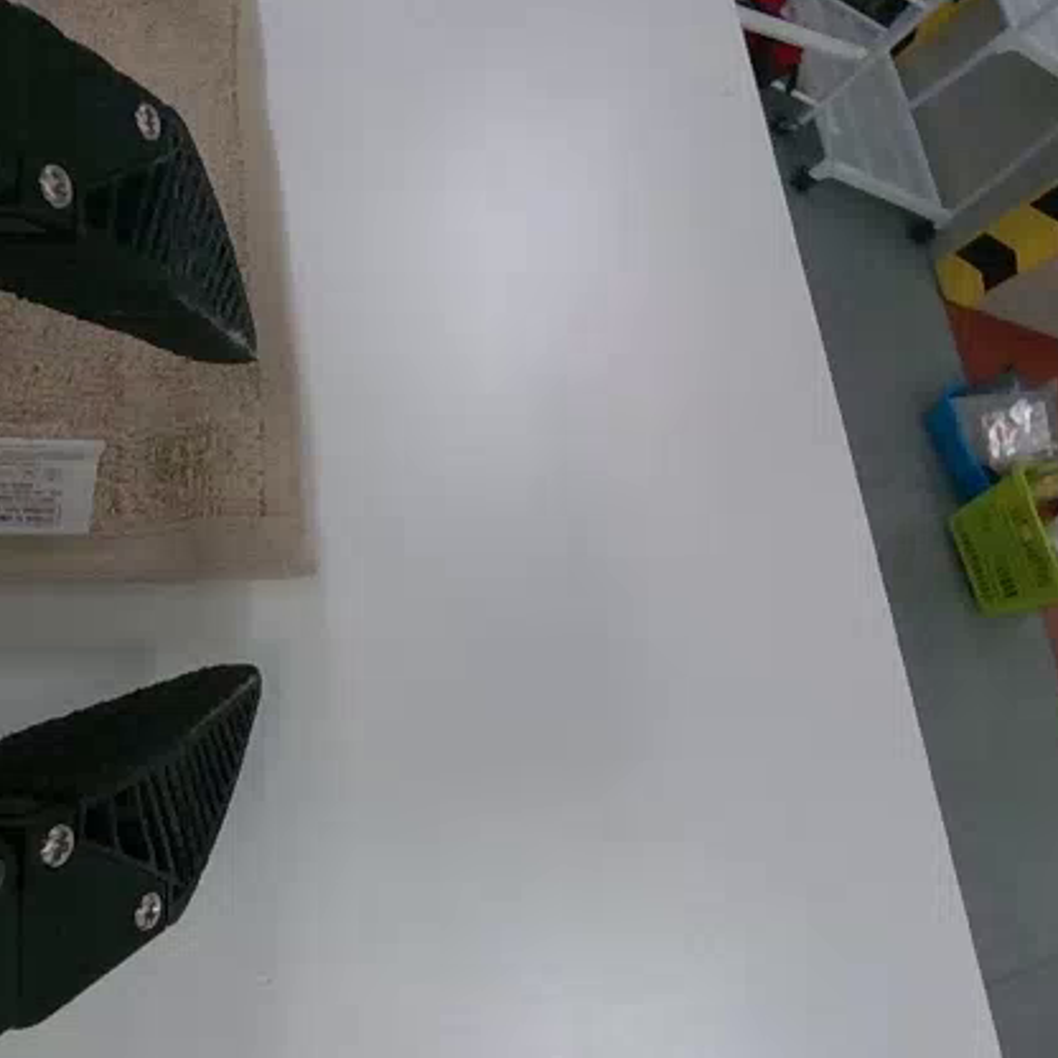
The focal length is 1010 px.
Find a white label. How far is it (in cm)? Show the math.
Position in the image: (13, 487)
Edge pixels: (15, 438), (15, 535)
Size in pixels = 535 - 438 = 97 px
Physical size ~ 1.9 cm
Distance from the camera = focal length * physical size / size in pixels = 1010 * 1.9 / 97 = 19.8 cm
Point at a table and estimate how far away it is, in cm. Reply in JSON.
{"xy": [581, 545], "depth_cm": 27.4}
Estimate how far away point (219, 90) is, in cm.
26.1
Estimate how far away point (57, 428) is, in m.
0.202
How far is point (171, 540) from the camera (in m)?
0.207
